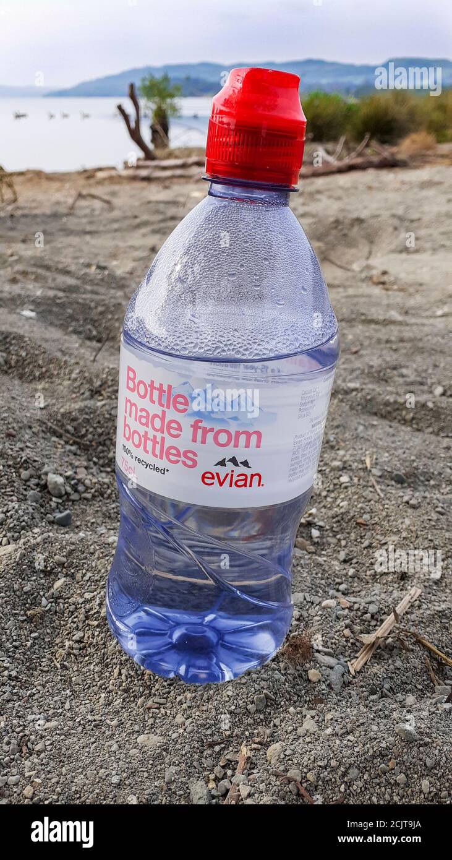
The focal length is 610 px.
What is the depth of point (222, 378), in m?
0.204
